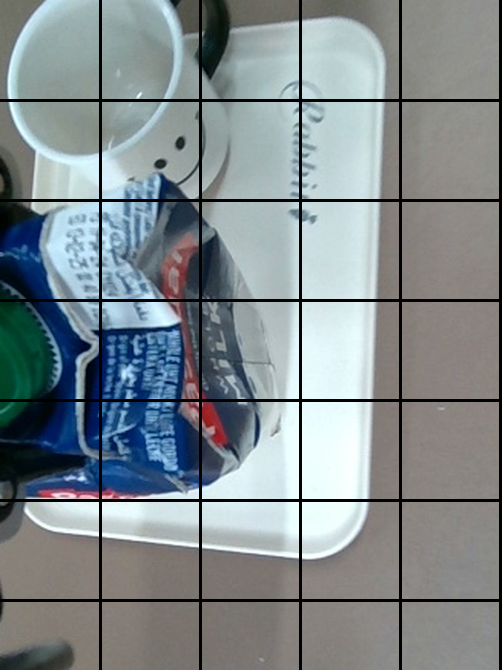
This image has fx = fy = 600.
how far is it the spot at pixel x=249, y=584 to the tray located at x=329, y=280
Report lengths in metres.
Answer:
approx 0.180 m
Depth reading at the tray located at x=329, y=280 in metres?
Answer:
The camera is 0.340 m from the tray located at x=329, y=280.
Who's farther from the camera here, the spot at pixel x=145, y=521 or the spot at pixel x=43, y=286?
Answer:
The spot at pixel x=145, y=521 is deeper.
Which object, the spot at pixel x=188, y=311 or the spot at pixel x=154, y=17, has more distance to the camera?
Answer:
The more distant is the spot at pixel x=154, y=17.
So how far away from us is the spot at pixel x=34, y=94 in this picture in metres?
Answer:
0.317 m from the camera.
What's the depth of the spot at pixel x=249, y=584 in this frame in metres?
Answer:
The depth is 0.330 m.
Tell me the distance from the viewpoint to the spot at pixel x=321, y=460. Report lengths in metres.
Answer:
It's 0.325 m away.
